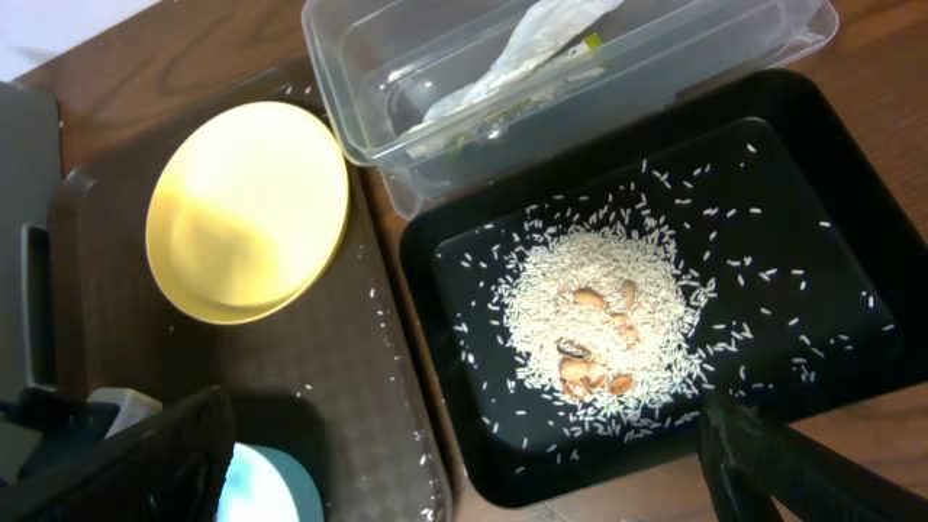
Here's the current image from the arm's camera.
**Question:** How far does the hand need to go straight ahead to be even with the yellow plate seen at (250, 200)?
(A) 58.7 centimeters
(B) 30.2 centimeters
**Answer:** B

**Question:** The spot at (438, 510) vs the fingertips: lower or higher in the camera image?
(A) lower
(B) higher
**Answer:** A

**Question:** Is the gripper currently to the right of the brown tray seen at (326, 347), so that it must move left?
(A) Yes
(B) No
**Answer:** A

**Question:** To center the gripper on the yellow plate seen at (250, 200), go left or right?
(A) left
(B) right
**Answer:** A

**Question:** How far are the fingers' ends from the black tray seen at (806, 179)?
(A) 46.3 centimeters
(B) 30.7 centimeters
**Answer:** B

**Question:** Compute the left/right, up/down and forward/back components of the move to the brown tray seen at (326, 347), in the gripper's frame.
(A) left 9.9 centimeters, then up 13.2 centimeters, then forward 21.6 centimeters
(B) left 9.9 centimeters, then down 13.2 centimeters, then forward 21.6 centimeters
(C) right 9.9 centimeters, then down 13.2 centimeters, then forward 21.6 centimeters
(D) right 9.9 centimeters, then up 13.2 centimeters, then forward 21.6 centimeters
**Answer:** B

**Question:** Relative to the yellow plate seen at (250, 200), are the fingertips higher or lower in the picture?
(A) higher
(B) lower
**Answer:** B

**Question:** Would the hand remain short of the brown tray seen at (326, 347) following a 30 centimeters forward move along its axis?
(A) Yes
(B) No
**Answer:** B

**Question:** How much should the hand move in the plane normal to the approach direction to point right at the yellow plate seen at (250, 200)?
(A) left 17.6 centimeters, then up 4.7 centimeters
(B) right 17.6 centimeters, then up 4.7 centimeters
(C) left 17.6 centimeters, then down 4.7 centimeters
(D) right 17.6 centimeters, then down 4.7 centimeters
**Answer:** C

